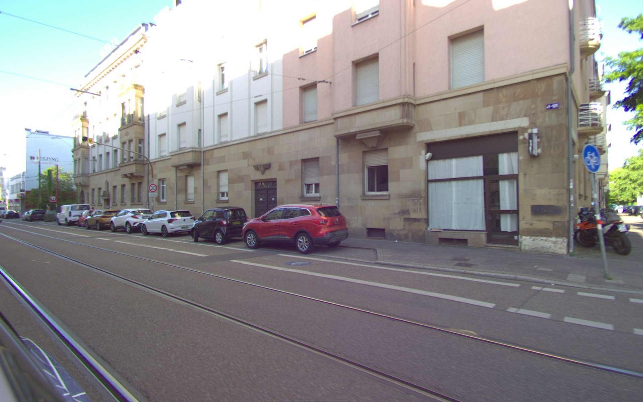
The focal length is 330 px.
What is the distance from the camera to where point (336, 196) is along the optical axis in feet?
49.0

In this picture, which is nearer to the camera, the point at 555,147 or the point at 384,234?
the point at 555,147

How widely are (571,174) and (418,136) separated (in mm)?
4772

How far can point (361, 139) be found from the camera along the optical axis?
1350cm

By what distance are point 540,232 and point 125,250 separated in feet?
47.1

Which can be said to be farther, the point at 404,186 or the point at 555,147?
the point at 404,186

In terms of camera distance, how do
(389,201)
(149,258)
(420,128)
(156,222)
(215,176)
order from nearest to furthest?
1. (149,258)
2. (420,128)
3. (389,201)
4. (156,222)
5. (215,176)

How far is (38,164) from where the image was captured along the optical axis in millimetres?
70733

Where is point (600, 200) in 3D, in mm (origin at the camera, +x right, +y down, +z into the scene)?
(5794, 18, 6806)

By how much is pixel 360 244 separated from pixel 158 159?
69.5 ft

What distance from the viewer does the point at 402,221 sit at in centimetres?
1279

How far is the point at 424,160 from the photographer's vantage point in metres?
12.2

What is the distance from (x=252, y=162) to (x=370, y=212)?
8.31m

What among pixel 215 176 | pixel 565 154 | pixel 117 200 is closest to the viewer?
pixel 565 154

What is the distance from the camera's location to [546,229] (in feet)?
32.0

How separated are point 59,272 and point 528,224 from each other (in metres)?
12.8

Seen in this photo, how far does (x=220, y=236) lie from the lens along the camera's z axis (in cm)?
1406

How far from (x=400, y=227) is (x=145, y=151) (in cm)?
2475

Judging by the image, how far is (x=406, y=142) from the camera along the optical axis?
12733mm

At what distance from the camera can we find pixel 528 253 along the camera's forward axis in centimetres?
994

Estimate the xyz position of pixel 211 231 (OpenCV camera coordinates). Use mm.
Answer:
(-4511, 1317, 14345)

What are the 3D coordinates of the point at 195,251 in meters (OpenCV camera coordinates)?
(-4.60, 1.89, 12.73)

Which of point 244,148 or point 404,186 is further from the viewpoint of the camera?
point 244,148
